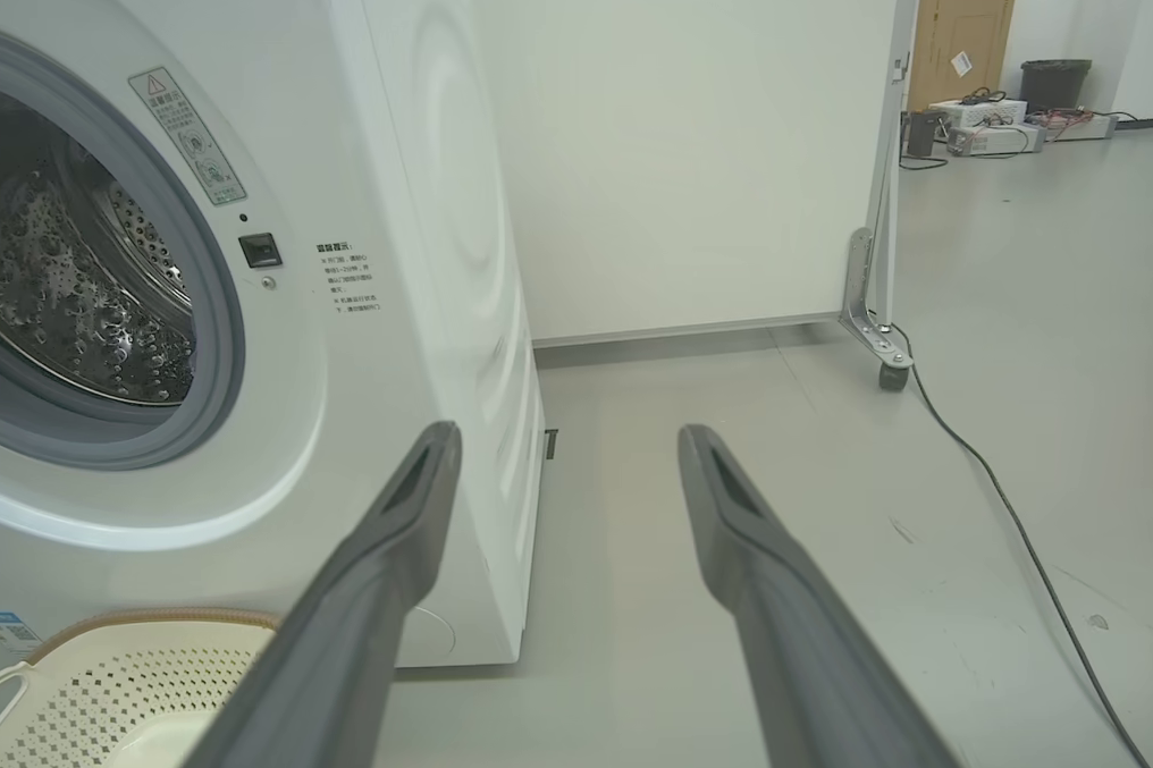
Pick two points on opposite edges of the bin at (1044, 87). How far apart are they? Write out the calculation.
Actual size ~ 23.9 cm
Opposite edges: (1021, 87), (1082, 87)
Size in the image = 1082 - 1021 = 61 px
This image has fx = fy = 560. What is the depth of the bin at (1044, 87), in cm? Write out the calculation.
Distance = focal length * actual size / size in the image = 560 * 23.9 / 61 = 219.4 cm
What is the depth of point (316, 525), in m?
0.461
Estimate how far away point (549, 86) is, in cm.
81.1
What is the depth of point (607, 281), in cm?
97.8
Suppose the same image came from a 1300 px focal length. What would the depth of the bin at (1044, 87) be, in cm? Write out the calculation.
Distance = focal length * actual size / size in the image = 1300 * 23.9 / 61 = 509.3 cm
